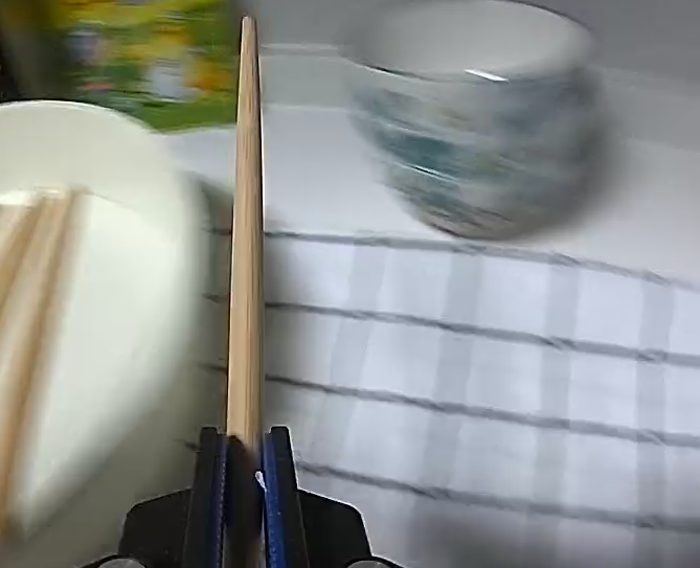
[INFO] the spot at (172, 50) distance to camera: 0.390 meters
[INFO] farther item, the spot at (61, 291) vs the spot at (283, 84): The spot at (283, 84)
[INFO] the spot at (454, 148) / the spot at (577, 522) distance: 0.164 meters
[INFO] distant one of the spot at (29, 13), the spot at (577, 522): The spot at (29, 13)
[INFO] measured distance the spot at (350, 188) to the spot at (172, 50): 0.151 meters
